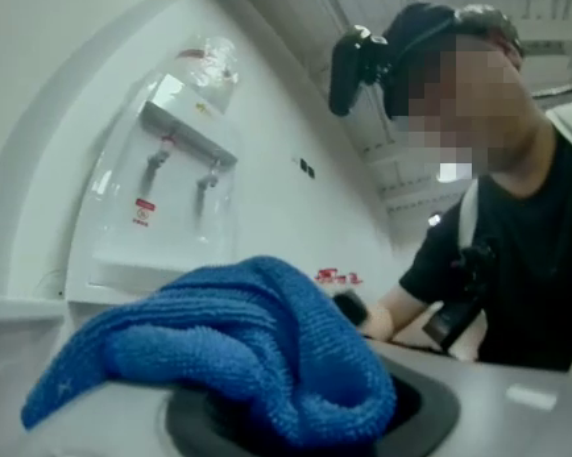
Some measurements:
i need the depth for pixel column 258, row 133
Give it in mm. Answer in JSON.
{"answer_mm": 1157}
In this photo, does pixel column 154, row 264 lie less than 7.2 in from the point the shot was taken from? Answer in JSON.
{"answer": false}
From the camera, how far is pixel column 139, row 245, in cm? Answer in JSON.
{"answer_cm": 28.6}
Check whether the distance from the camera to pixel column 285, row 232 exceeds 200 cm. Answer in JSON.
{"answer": false}
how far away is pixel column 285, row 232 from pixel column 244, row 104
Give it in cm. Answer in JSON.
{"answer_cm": 81.1}
